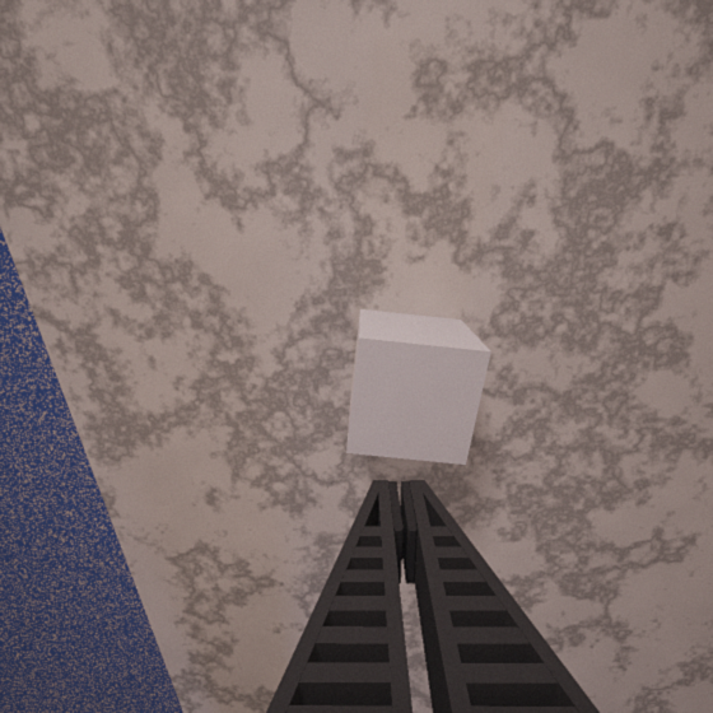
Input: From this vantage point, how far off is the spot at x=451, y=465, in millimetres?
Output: 256 millimetres
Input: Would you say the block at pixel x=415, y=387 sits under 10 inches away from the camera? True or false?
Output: true
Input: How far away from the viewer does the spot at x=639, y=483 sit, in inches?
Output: 10.2 inches
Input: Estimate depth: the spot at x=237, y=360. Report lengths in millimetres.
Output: 235 millimetres
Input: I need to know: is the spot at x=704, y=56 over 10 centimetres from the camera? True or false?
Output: true
